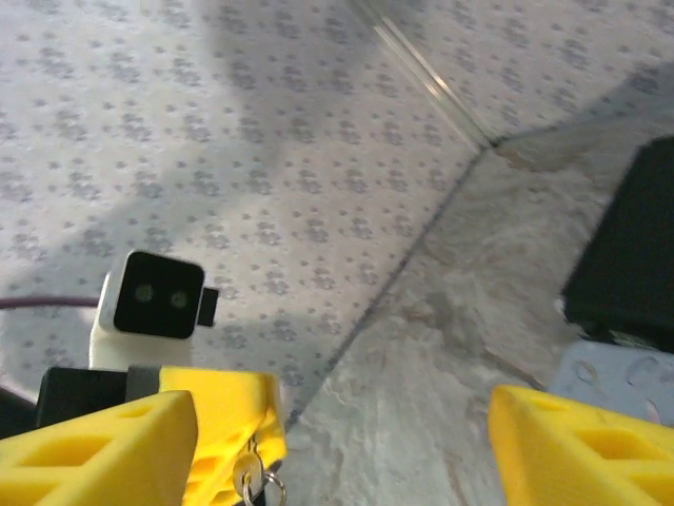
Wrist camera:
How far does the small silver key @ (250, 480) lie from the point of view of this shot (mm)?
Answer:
153
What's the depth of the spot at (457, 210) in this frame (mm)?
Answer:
736
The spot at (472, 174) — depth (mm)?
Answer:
780
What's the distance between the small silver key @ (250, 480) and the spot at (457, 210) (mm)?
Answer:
653
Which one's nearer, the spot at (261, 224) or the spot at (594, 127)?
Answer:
spot at (594, 127)
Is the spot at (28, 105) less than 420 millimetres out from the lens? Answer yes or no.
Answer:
no
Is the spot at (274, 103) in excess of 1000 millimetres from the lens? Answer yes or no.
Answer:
no
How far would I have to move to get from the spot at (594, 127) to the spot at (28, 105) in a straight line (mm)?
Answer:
803
